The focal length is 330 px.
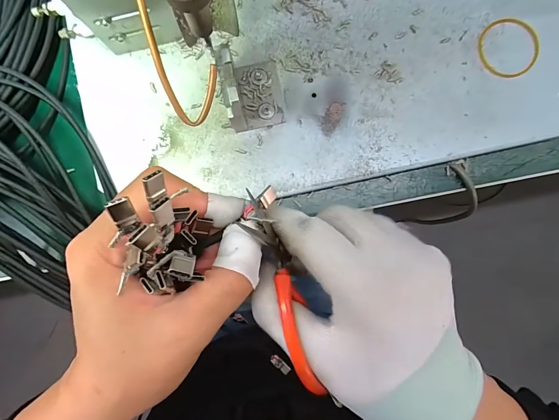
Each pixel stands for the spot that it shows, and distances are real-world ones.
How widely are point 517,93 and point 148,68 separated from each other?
291 millimetres

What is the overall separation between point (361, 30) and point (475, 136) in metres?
0.122

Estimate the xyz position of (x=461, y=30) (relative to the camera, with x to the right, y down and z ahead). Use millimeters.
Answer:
(144, -141, 262)

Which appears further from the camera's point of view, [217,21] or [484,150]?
[484,150]

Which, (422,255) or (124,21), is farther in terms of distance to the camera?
(124,21)

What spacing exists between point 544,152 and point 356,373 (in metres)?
0.250

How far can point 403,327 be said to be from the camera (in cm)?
14.4

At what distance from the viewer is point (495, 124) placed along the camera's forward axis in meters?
0.260

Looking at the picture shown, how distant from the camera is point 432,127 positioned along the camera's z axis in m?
0.260

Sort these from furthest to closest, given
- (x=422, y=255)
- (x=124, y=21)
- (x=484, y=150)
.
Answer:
(x=484, y=150)
(x=124, y=21)
(x=422, y=255)

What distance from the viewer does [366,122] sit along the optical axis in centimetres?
25.9

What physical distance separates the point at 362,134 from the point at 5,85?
0.267m

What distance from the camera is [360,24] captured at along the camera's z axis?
0.864 ft

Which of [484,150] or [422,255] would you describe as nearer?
[422,255]

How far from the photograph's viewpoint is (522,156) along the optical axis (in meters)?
0.269

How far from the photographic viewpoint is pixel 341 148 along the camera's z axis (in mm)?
259

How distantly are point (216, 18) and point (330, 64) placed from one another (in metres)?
0.107

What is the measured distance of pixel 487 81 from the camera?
261mm

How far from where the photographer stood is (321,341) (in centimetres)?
15.7

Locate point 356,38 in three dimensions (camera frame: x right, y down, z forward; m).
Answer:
(0.061, -0.135, 0.263)

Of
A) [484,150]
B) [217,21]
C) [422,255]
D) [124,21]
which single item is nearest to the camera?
[422,255]

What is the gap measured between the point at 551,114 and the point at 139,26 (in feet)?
1.041

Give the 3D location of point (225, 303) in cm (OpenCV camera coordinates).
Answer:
(-2.3, 4.0, 14.3)
